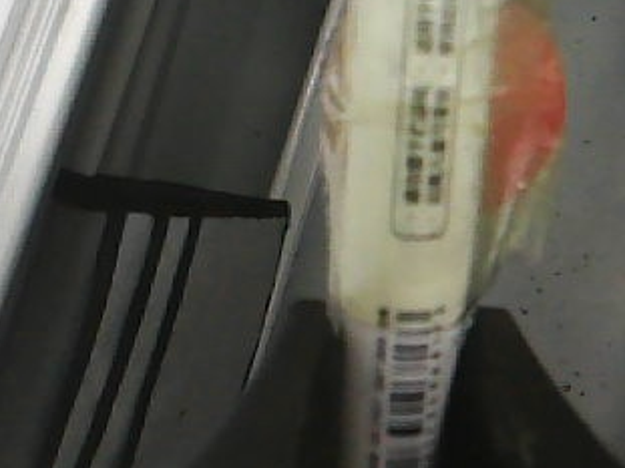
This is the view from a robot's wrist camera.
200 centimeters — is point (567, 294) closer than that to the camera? Yes.
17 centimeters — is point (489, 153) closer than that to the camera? Yes.
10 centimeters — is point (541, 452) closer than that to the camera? Yes.
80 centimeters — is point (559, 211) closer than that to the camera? No.
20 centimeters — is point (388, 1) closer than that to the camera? Yes.
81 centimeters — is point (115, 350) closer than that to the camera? Yes.
